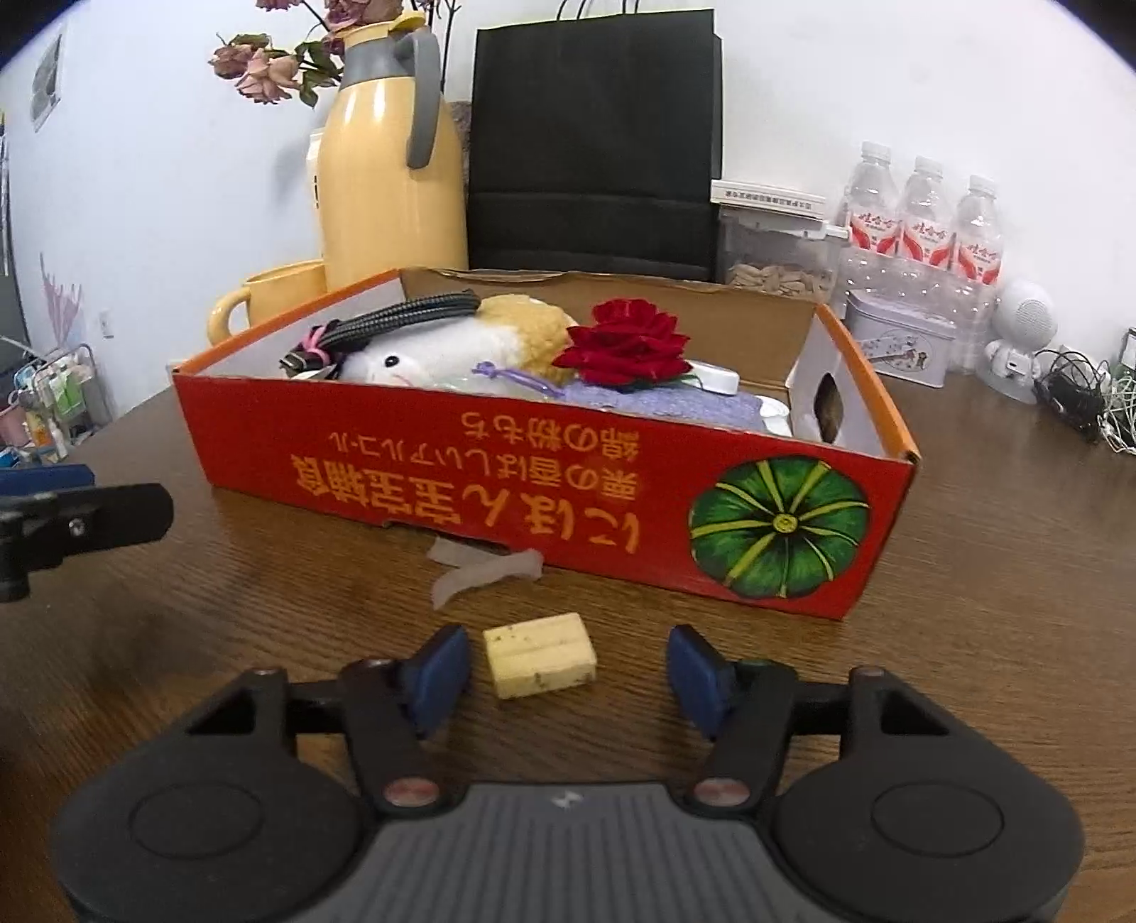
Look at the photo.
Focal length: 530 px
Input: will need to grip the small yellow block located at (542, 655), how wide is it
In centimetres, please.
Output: 3.1 centimetres
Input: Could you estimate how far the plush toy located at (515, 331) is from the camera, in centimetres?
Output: 23.9 centimetres
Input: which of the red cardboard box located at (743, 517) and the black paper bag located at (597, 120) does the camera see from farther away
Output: The black paper bag
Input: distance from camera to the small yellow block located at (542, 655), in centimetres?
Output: 15.4 centimetres
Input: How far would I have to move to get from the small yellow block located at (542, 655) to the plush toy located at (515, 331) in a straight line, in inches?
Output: 6.1 inches
